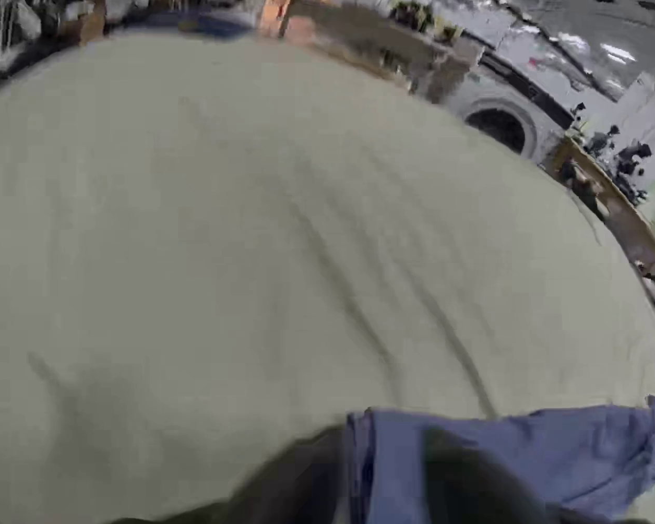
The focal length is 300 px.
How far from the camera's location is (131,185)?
0.705 ft

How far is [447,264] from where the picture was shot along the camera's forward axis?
0.283 metres

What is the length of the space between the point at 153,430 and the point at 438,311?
0.226m

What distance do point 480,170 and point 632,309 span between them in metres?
0.584

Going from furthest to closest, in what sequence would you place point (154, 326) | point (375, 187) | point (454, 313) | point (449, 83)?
point (449, 83)
point (375, 187)
point (454, 313)
point (154, 326)

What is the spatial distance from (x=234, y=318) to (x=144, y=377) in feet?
0.214

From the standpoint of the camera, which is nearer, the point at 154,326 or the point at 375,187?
the point at 154,326

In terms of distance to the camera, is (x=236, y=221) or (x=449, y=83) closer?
(x=236, y=221)

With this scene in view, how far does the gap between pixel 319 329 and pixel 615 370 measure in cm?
48.9

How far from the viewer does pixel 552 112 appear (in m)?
1.013

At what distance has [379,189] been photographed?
1.069 feet

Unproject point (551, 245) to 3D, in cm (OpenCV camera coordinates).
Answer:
(41.2, -4.4, 44.6)

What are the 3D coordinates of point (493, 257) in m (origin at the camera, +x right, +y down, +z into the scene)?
(0.205, -0.010, 0.329)

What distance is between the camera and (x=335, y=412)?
6.30 inches

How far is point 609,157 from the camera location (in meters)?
3.144

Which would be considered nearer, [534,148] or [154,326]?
[154,326]

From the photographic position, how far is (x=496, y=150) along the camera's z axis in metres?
0.716

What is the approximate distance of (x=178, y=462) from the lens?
11.7 cm

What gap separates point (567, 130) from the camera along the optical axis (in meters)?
1.045

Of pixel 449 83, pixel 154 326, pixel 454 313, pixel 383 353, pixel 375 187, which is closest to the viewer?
pixel 154 326

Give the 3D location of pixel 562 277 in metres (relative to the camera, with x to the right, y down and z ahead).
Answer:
(0.385, 0.015, 0.386)

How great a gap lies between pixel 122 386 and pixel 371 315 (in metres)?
0.171

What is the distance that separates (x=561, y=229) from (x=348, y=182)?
552mm
